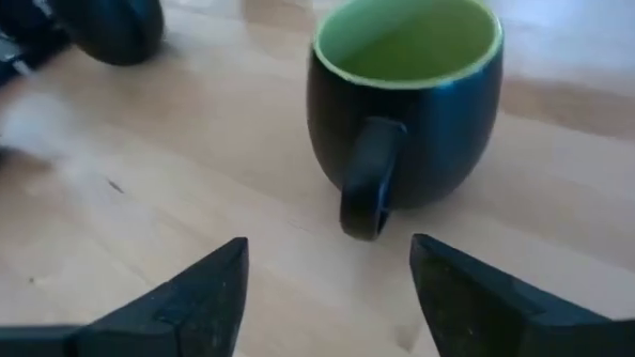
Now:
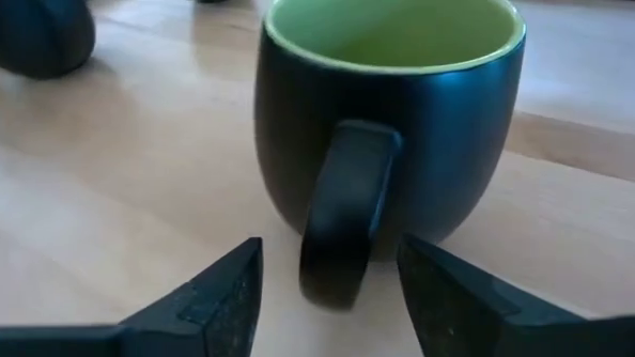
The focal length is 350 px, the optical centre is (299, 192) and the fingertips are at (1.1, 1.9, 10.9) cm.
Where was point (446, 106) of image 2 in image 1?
[439, 108]
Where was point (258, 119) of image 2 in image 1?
[309, 107]
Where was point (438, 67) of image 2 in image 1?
[435, 80]
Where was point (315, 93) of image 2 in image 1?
[348, 97]
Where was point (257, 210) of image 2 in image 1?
[311, 172]
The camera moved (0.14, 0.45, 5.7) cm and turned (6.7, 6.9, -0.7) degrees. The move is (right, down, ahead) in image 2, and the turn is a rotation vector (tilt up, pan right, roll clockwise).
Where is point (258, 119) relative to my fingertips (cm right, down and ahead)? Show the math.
Match in image 1: (309, 107)
Lens distortion: small
With the camera's turn undone = (309, 107) rotated by (-6.7, -6.9, 0.7) degrees = (268, 149)
Shift in y = 149 - 119 = 30 px
Pixels from centre = 149 - 192 = -43 px
Depth = (focal length × move down - pixels from centre × move ahead) / shift = (350 × 0.45 - (-43) × 5.7) / 30 = (157.5 - (-245.1)) / 30 = 402.6 / 30 = 13.4 cm
Right of the camera = (x - centre x) × depth / focal length = (258 - 299) × 13.4 / 350 = -1.6 cm
Down from the camera = (y - centre y) × depth / focal length = (119 - 192) × 13.4 / 350 = -2.8 cm
From the fingertips = (right, down, depth) - fingertips = (-1.6, -2.8, 13.4) - (1.1, 1.9, 10.9) = (-2.7, -4.7, 2.5) cm
Is that point where the fingertips would close? no
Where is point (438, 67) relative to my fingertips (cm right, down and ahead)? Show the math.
Match in image 1: (435, 80)
Lens distortion: small
With the camera's turn undone = (435, 80) rotated by (-6.7, -6.9, 0.7) degrees = (386, 128)
Shift in y = 128 - 67 = 61 px
Pixels from centre = 128 - 192 = -64 px
Depth = (focal length × move down - pixels from centre × move ahead) / shift = (350 × 0.45 - (-64) × 5.7) / 61 = (157.5 - (-364.8)) / 61 = 522.3 / 61 = 8.6 cm
Right of the camera = (x - centre x) × depth / focal length = (438 - 299) × 8.6 / 350 = 3.4 cm
Down from the camera = (y - centre y) × depth / focal length = (67 - 192) × 8.6 / 350 = -3.1 cm
From the fingertips = (right, down, depth) - fingertips = (3.4, -3.1, 8.6) - (1.1, 1.9, 10.9) = (2.3, -5.0, -2.3) cm
Is that point where the fingertips would close? no
